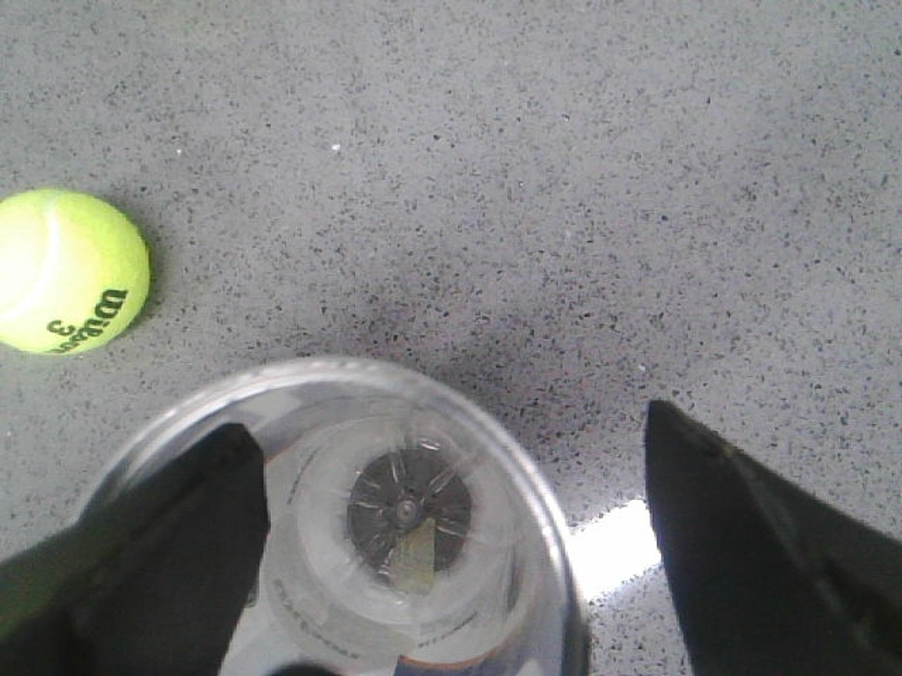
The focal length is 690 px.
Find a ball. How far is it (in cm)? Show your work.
Position in the image: (73, 257)
Edge pixels: (75, 193), (75, 352)
Size in pixels = 352 - 193 = 159 px
Physical size ≈ 6.3 cm
Distance from the camera = focal length · physical size / size in pixels = 690 · 6.3 / 159 = 27.3 cm
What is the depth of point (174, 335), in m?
0.313
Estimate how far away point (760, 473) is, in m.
0.086
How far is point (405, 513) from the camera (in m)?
0.293
